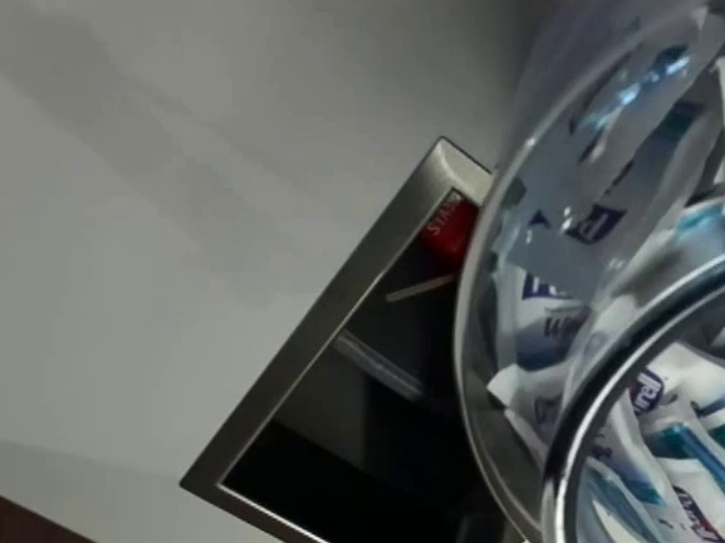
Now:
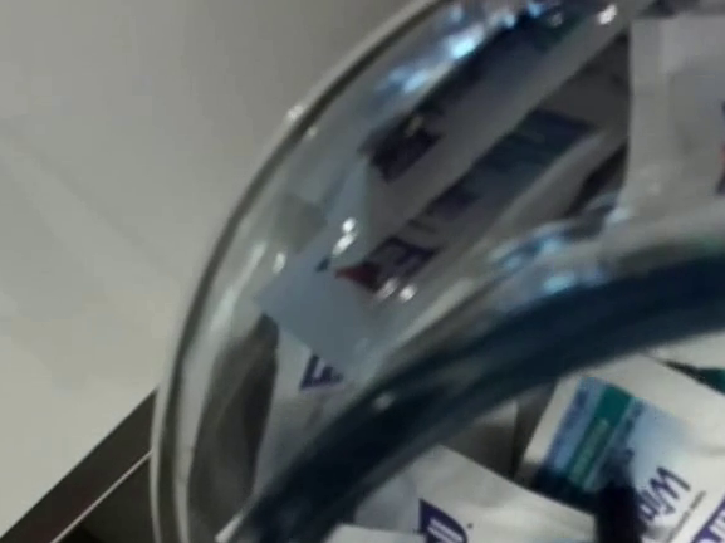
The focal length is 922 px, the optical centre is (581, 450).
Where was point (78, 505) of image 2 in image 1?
[276, 397]
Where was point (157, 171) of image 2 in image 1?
[302, 120]
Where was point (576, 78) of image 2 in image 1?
[696, 90]
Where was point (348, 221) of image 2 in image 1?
[560, 201]
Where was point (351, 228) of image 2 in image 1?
[562, 205]
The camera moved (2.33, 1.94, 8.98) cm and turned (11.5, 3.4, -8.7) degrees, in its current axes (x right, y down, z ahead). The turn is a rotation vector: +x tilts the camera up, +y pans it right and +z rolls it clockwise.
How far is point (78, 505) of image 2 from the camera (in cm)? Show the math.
In image 1: (276, 397)
Lens distortion: small
With the camera's turn undone = (276, 397) rotated by (-11.5, -3.4, 8.7) degrees = (211, 532)
Parallax in x = 211 - 78 = 133 px
Pixels from centre = 211 - 581 = -370 px
Depth = (focal length * move right - pixels from centre * move ahead) / parallax = (922 * 2.33 - (-370) * 8.98) / 133 = (2148.26 - (-3322.6)) / 133 = 5470.86 / 133 = 41.1 cm
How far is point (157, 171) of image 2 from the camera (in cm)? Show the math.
In image 1: (302, 120)
Lens distortion: small
With the camera's turn undone = (302, 120) rotated by (-11.5, -3.4, 8.7) degrees = (296, 272)
Parallax in x = 296 - 157 = 139 px
Pixels from centre = 296 - 581 = -285 px
Depth = (focal length * move right - pixels from centre * move ahead) / parallax = (922 * 2.33 - (-285) * 8.98) / 139 = (2148.26 - (-2559.3)) / 139 = 4707.56 / 139 = 33.9 cm
